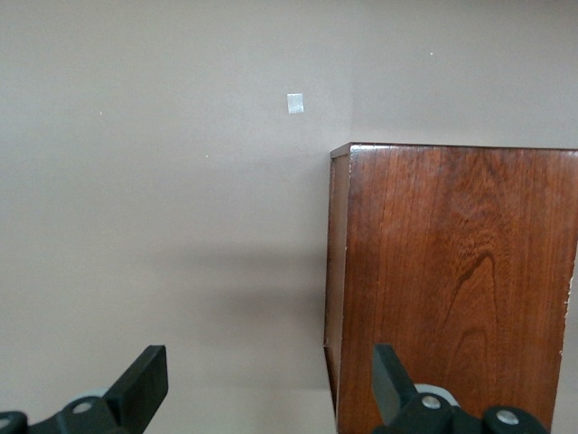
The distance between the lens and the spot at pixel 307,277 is 59.9 centimetres.
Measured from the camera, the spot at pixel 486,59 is 54.9 centimetres away.
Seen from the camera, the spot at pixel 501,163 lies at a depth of 36.8 centimetres.
